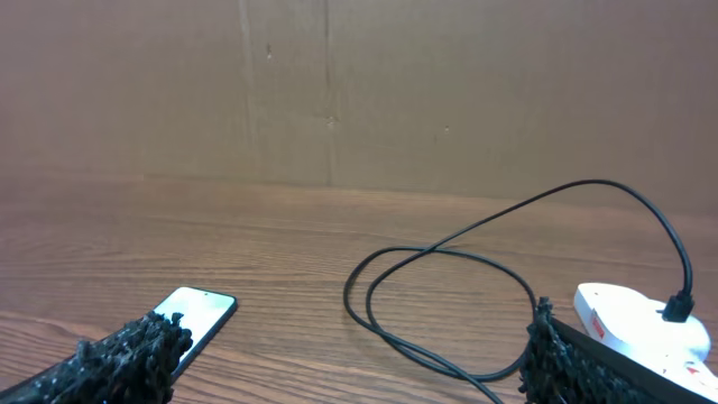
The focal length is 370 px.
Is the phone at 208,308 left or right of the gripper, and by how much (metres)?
Relative to the jaws, the side-to-side position of the phone at 208,308 is 0.148 m to the left.
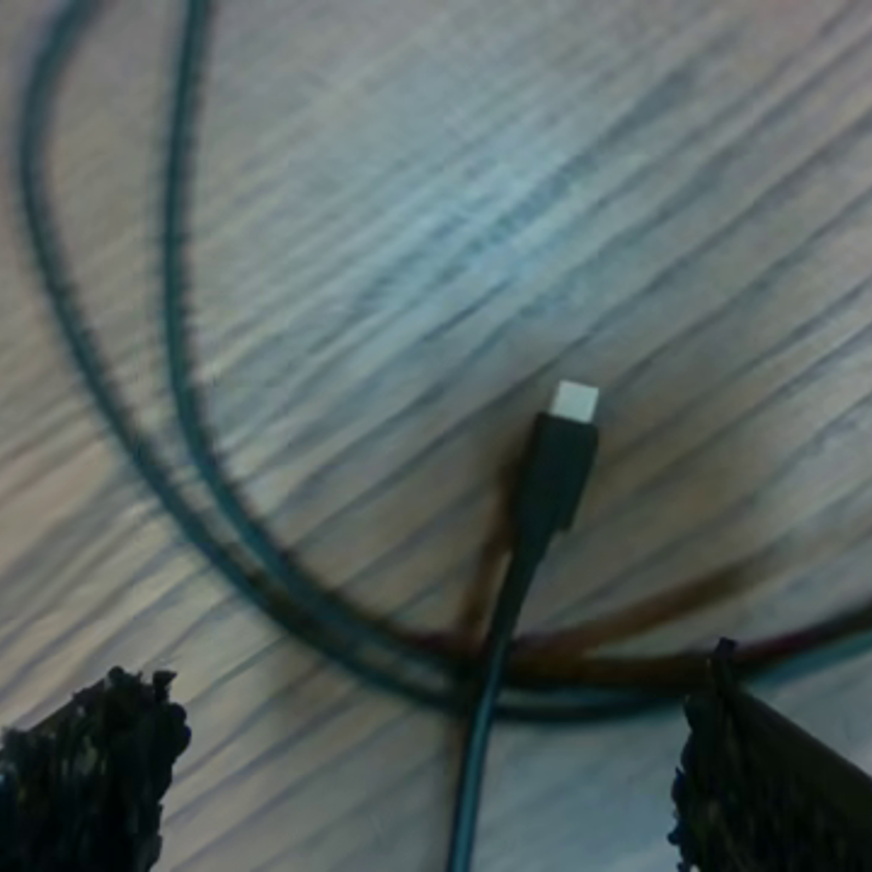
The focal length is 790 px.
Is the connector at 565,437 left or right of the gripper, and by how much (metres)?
Relative to the jaws, the side-to-side position of the connector at 565,437 is 0.024 m to the right.
